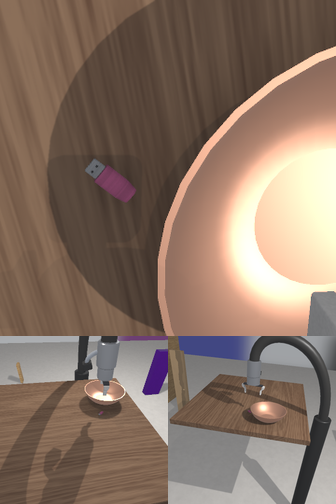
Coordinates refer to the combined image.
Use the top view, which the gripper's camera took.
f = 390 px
Relative to the jaws, the side-to-side position of the bowl located at (317, 199) is 9 centimeters right.
Measured at the fingertips, my distance to the plug located at (111, 180) is 11 centimeters.
The bowl located at (317, 199) lies ahead of the gripper tips, along the gripper axis, by 11 centimeters.
